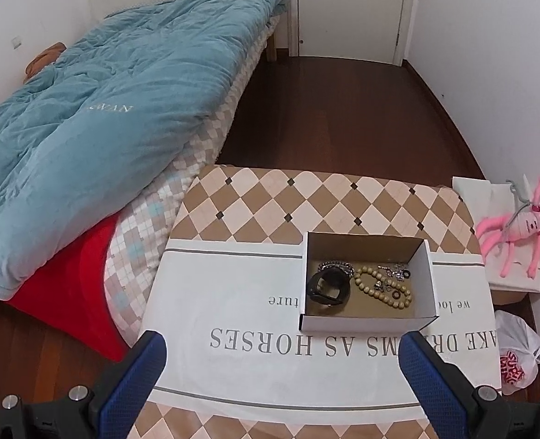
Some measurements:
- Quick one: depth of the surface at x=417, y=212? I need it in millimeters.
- 474 millimeters
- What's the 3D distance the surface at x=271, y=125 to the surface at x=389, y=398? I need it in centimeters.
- 132.5 centimeters
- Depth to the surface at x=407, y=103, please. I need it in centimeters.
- 155.2 centimeters
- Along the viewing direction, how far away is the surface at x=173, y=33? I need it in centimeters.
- 100.2 centimeters
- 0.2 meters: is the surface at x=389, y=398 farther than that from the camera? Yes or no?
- Yes
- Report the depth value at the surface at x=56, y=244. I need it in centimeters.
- 35.8 centimeters
